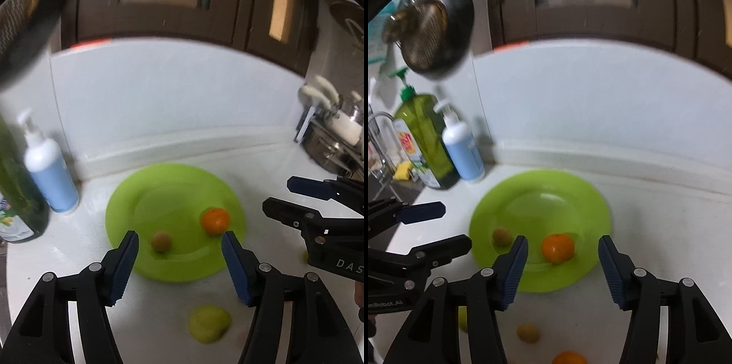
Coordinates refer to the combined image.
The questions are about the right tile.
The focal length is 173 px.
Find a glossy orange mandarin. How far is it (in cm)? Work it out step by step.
Pixel: (558, 248)
Opposite edges: (540, 249), (575, 249)
Size in pixels = 575 - 540 = 35 px
Physical size ≈ 4.3 cm
Distance = focal length · physical size / size in pixels = 173 · 4.3 / 35 = 21.3 cm
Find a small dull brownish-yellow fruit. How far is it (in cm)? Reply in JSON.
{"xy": [502, 235], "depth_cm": 22.8}
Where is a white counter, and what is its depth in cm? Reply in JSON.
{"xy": [659, 224], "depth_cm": 25.7}
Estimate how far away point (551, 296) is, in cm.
19.4
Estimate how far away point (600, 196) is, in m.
0.278
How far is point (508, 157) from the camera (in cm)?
36.9
